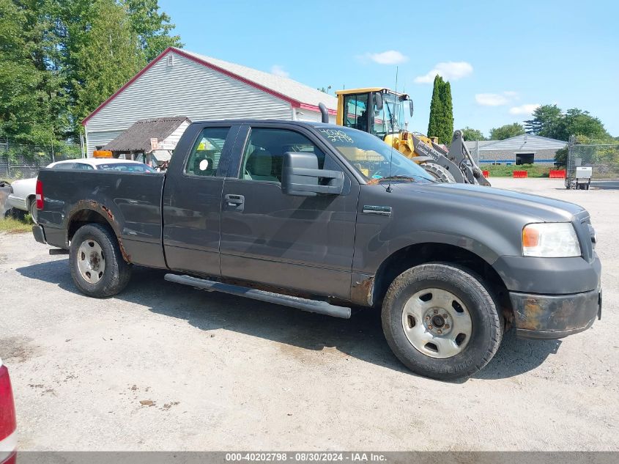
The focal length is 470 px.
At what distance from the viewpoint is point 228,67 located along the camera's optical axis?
2436 cm

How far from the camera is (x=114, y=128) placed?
27562mm

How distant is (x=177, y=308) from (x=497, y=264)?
3402 mm

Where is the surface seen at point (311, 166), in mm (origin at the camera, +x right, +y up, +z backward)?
(18, 526, -3771)

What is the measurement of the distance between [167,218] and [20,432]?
2.33 meters

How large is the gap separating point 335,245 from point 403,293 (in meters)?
0.67

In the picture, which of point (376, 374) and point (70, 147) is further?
point (70, 147)

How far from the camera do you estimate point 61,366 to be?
3.77m

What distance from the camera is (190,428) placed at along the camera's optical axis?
2957mm

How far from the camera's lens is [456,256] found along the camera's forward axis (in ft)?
12.5

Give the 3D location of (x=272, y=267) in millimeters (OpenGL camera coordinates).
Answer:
(-326, -319, -4199)

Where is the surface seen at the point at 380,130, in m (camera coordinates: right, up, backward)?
(2.24, 3.21, -14.91)

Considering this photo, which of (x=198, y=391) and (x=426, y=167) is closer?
(x=198, y=391)

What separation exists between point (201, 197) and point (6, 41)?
107 ft

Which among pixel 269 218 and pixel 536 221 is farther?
pixel 269 218

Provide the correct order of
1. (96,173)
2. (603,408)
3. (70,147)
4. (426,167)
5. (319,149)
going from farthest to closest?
1. (70,147)
2. (426,167)
3. (96,173)
4. (319,149)
5. (603,408)

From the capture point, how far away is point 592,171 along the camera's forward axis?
90.0 feet

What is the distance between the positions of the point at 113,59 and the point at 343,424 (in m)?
36.1

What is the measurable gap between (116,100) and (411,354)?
2773cm

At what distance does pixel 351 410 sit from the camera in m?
3.19

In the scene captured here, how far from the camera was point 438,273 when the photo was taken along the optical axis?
3.55m

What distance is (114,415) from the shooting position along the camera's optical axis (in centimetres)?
308

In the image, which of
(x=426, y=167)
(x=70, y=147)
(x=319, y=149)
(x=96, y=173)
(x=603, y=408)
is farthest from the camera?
(x=70, y=147)
